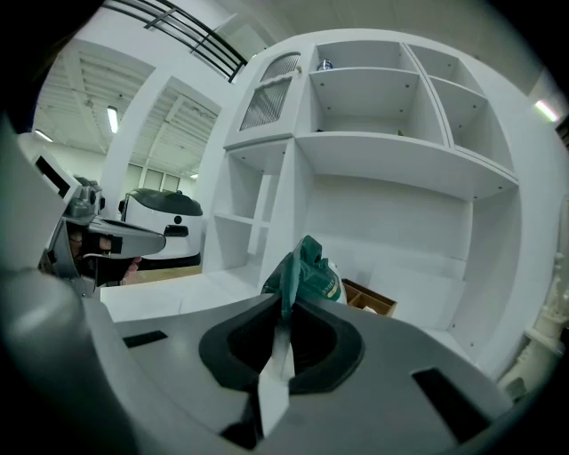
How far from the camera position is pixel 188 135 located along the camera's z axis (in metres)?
2.088

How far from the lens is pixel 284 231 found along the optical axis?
0.385m

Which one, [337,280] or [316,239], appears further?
[316,239]

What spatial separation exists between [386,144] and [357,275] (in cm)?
44.9

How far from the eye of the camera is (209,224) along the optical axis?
1.510 ft

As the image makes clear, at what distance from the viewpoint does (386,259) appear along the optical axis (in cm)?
42.7

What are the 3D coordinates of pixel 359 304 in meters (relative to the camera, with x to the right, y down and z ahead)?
(0.210, 0.217, 0.325)

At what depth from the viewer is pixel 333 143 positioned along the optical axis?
312 mm

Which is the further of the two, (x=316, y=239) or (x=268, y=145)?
(x=316, y=239)

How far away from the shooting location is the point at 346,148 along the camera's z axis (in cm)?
31.8

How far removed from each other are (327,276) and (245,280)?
46.1 cm

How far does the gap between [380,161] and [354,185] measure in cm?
18.0

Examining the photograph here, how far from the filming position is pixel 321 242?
0.558 meters

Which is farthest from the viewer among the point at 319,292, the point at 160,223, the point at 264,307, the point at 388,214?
the point at 160,223

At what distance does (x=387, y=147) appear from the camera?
25.8 cm

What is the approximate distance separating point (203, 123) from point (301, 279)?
293.0 centimetres

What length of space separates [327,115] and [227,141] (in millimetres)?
469

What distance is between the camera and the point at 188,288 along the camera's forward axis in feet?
1.152

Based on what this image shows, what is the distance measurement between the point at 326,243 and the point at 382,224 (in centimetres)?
23.4

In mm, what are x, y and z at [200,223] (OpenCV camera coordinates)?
(-617, -32, 885)

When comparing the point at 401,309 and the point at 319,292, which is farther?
the point at 401,309

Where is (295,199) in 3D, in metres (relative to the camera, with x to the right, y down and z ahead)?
(0.031, -0.086, 0.401)

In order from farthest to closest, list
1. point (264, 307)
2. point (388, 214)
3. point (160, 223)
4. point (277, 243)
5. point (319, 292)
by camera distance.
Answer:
point (160, 223) > point (388, 214) > point (277, 243) > point (319, 292) > point (264, 307)
